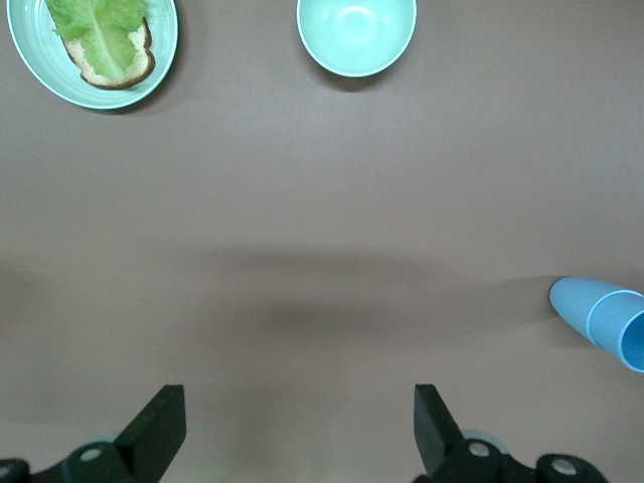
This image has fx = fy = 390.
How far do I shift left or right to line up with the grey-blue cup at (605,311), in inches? right: 13.1
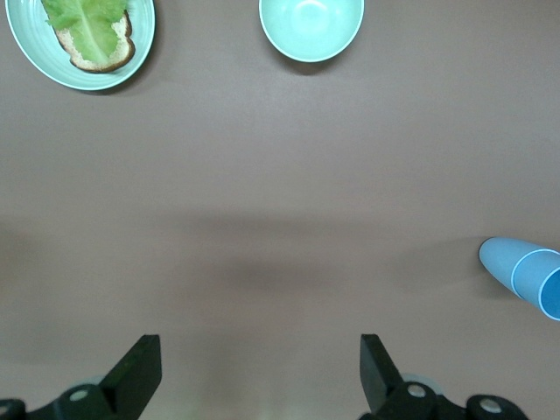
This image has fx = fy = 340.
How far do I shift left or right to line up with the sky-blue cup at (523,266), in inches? right: 13.1
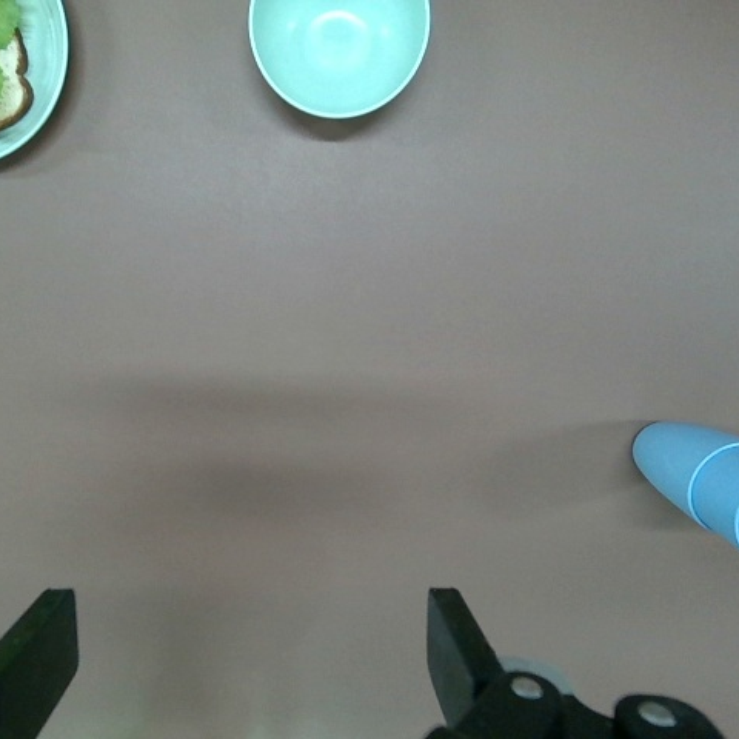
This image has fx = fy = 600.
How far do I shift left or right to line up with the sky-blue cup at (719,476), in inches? right: 13.2
